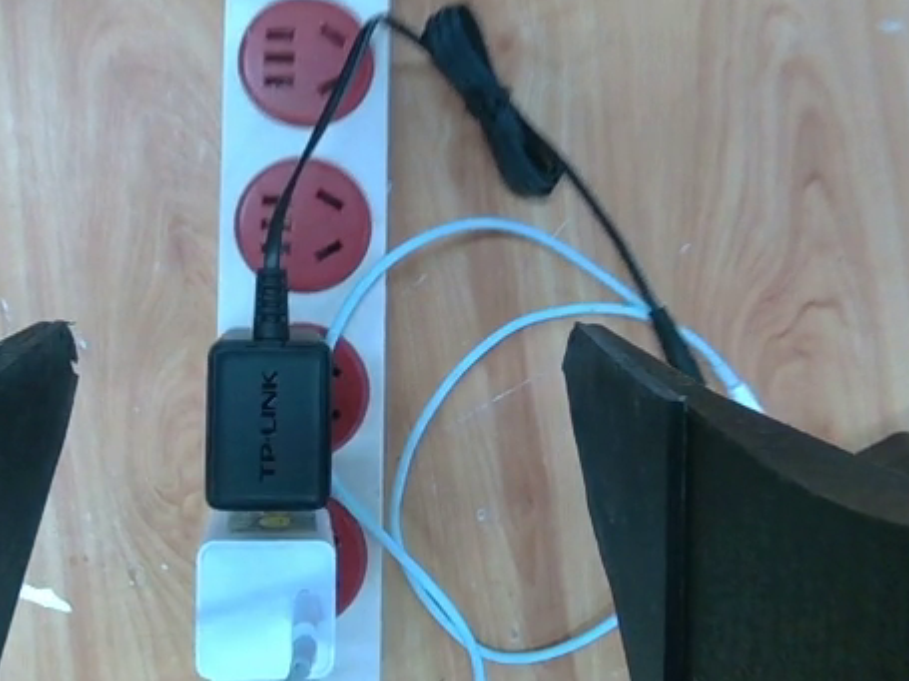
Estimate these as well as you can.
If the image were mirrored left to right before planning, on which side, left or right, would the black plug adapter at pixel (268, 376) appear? right
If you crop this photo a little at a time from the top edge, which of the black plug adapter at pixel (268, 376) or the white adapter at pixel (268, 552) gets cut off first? the black plug adapter
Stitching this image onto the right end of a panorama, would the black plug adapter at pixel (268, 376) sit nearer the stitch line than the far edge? yes
